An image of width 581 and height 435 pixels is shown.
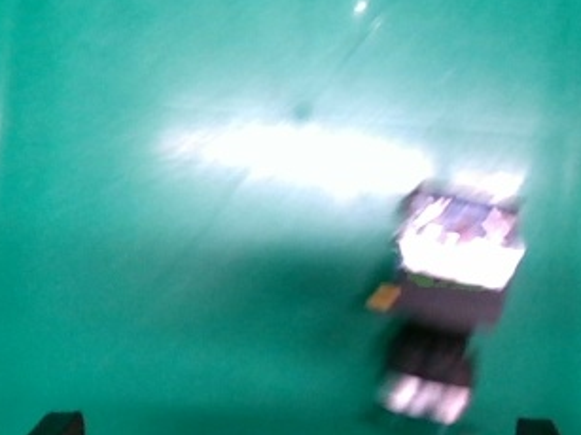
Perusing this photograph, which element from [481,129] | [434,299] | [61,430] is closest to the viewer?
[61,430]

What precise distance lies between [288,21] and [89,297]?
115 mm

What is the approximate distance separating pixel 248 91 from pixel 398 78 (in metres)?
0.051

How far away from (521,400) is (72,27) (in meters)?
0.199

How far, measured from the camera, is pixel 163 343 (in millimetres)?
253

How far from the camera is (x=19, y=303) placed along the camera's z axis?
0.256 m

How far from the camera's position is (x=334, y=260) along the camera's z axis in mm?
249

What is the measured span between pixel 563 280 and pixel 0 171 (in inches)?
7.65

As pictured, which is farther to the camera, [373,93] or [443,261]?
[373,93]

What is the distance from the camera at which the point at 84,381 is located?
10.02 inches

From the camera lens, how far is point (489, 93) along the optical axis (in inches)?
9.67

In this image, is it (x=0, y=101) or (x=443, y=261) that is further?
(x=0, y=101)

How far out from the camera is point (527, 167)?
0.245 m

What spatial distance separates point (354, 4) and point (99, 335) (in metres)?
0.142

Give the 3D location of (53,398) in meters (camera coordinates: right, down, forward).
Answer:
(-0.078, 0.060, 0.255)

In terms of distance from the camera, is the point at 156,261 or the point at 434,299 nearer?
the point at 434,299

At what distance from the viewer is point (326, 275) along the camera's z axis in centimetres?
24.9

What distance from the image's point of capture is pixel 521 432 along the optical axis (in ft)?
0.456

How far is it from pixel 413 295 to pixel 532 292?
0.053 metres

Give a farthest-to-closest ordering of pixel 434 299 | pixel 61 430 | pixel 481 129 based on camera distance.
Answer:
pixel 481 129 → pixel 434 299 → pixel 61 430

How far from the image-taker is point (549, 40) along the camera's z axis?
0.244m

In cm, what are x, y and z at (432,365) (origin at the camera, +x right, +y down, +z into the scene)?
(4.3, 4.4, 22.0)

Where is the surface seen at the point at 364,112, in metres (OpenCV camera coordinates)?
(0.026, -0.036, 0.248)
